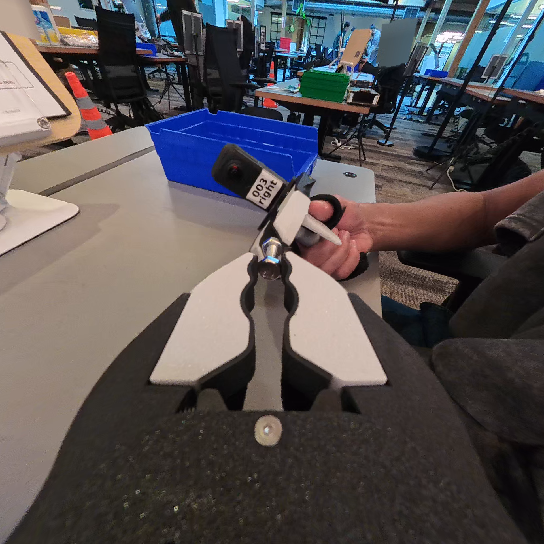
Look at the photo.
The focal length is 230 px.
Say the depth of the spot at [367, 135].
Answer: 373.8 centimeters
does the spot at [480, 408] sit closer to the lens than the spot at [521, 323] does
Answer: yes
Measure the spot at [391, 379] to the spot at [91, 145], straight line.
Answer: 81.0 centimeters
